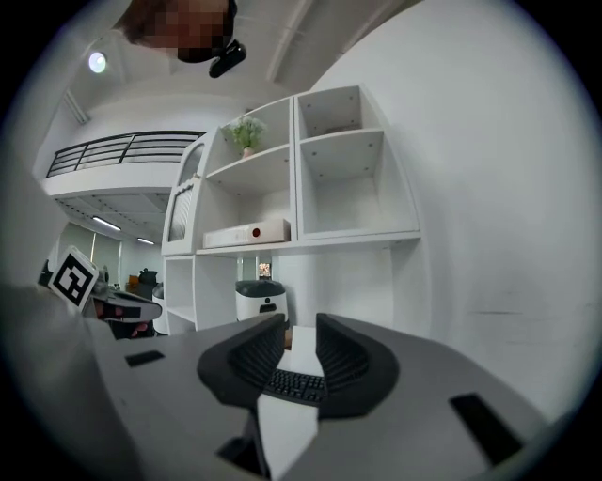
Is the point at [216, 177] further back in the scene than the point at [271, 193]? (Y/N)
N

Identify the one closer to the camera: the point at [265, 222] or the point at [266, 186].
the point at [265, 222]

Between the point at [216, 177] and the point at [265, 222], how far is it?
368 millimetres

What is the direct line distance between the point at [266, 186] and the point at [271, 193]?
56 millimetres

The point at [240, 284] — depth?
1323 millimetres

